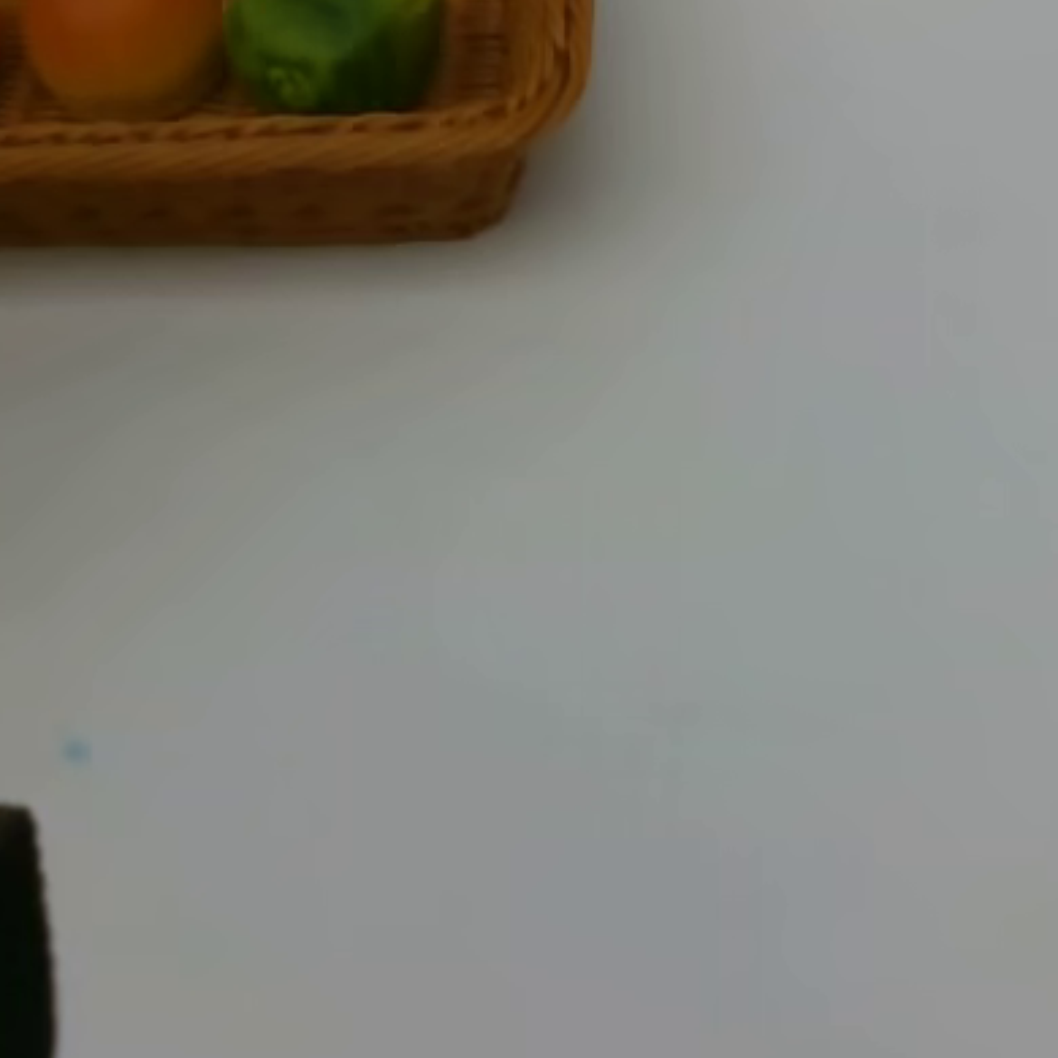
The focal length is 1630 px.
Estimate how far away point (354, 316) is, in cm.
50.3
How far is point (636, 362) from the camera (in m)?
0.482
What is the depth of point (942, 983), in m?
0.360
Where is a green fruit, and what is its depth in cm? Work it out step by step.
Location: (332, 12)
Edges: (223, 12), (440, 12)
Size in pixels = 440 - 223 = 217 px
Physical size: about 6.7 cm
Distance = focal length * physical size / size in pixels = 1630 * 6.7 / 217 = 50.3 cm
